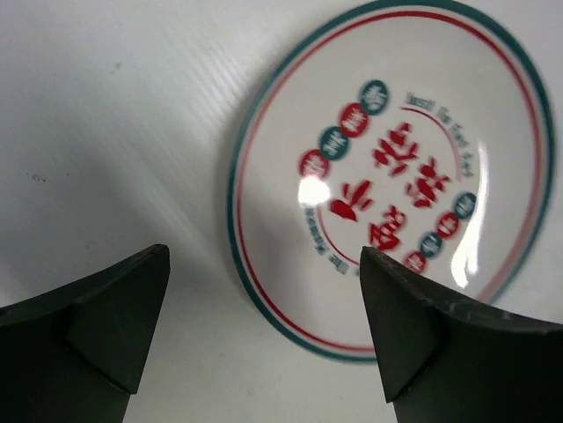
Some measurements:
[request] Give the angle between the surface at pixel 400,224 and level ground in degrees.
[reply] 1°.
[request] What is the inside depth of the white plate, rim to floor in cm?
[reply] 1.6 cm.
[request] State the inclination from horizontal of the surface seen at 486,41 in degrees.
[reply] 21°.
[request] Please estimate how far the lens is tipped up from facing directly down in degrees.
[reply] 21°.
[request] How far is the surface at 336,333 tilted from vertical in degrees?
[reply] 48°.
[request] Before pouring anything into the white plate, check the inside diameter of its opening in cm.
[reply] 19.0 cm.
